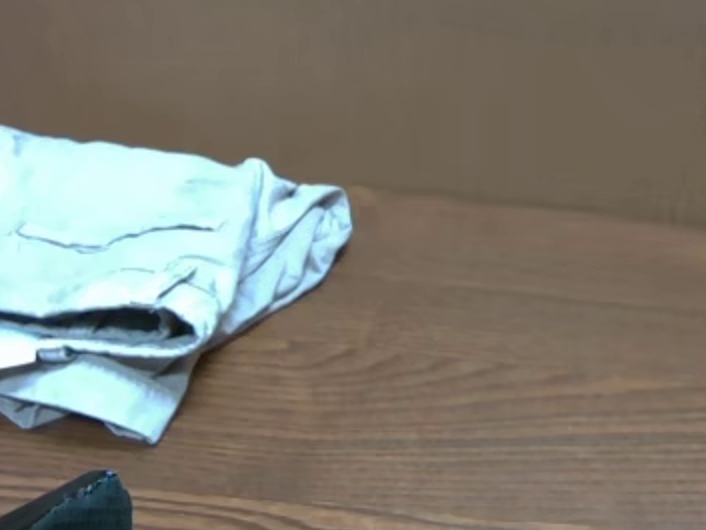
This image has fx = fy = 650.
Q1. In this picture, how far from the camera is the spot at (235, 139) in cm?
A1. 62.5 cm.

Q2. Please tell me the depth of the spot at (537, 149) as seen from the camera. (in cm)
A2. 58.7 cm.

Q3. Need to know how much deeper the spot at (23, 185) is than the spot at (17, 519). (in cm)
A3. 40.1 cm.

Q4. Relative to the spot at (689, 399), how far back does the spot at (317, 77) sit in cm?
A4. 21.3 cm.

Q5. Give the depth of the spot at (485, 493) relative to the camera. (in cm)
A5. 30.9 cm.

Q6. The spot at (689, 399) to the spot at (17, 519), how far in cm?
A6. 38.4 cm.

Q7. Determine the distance from the spot at (23, 185) to the spot at (485, 493). (in cm)
A7. 37.5 cm.

